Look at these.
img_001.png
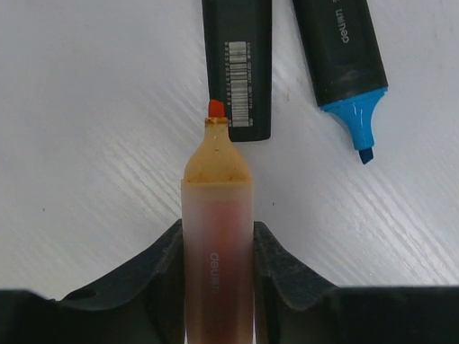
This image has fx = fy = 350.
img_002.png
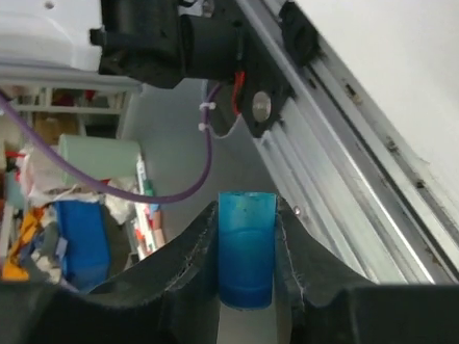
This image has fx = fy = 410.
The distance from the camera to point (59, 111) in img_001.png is 15.8 centimeters.
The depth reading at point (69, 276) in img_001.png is 16.9 centimeters.
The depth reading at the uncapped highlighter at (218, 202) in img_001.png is 11.5 centimeters.
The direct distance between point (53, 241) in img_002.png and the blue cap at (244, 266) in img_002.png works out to 132.3 centimeters.
